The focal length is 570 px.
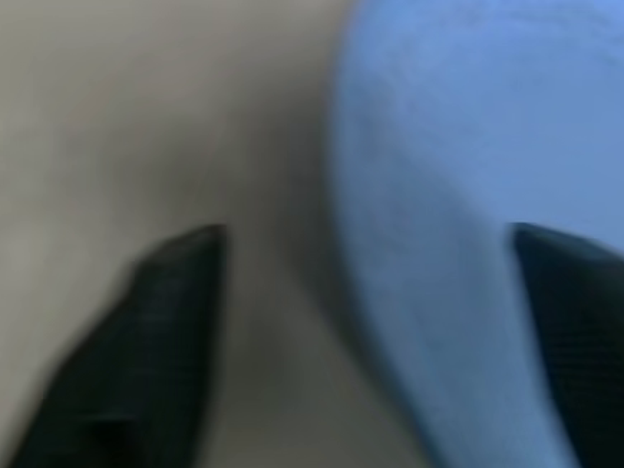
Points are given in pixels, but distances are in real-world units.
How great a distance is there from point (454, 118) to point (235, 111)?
5.5cm

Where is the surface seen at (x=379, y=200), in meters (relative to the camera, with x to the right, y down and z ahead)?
(0.014, -0.007, 0.117)

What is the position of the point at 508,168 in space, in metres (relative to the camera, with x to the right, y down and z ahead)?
(0.050, -0.017, 0.141)

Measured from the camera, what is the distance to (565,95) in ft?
0.53

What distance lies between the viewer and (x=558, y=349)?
86 millimetres

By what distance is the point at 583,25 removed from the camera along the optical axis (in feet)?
0.56

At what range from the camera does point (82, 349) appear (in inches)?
2.79

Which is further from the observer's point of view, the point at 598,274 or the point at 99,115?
the point at 99,115

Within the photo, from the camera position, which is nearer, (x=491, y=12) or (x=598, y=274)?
(x=598, y=274)

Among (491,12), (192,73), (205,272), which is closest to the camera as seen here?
(205,272)

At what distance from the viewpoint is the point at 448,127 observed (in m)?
0.14

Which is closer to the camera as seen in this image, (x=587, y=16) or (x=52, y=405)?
(x=52, y=405)

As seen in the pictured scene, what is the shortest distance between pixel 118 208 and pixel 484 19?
0.373ft

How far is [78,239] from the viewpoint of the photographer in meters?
0.10

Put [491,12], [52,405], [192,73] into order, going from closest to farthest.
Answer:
[52,405]
[192,73]
[491,12]

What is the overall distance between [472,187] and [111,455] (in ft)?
0.32

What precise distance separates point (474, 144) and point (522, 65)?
3.8 centimetres

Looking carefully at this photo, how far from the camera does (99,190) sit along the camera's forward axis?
4.15 inches

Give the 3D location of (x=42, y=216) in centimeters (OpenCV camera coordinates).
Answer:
(-4.8, -0.3, 10.1)

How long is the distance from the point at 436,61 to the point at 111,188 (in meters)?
0.09

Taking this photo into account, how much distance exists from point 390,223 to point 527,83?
73 millimetres

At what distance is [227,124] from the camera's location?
118 millimetres

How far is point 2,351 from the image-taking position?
3.53 inches
